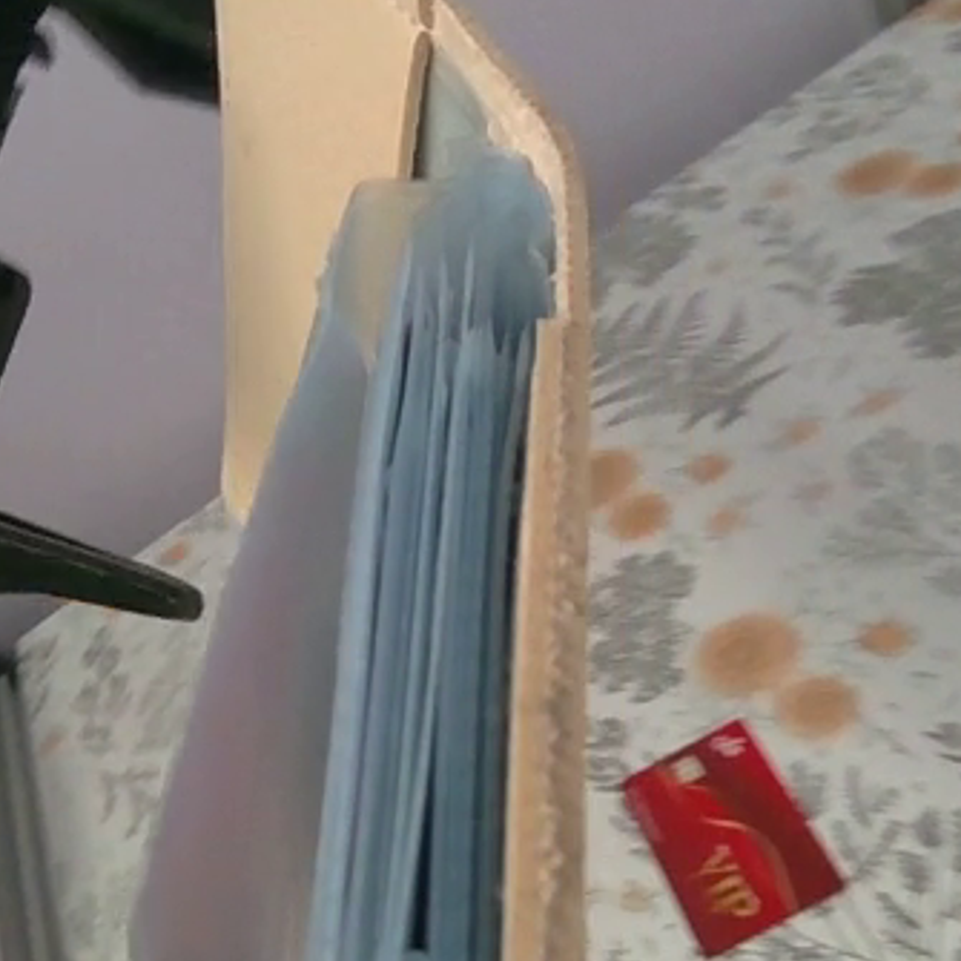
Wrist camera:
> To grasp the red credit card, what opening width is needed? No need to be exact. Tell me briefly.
Measured across, the red credit card comes to 0.05 meters.
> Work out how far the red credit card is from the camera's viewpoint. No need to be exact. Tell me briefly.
The red credit card has a depth from the camera of 0.44 meters.
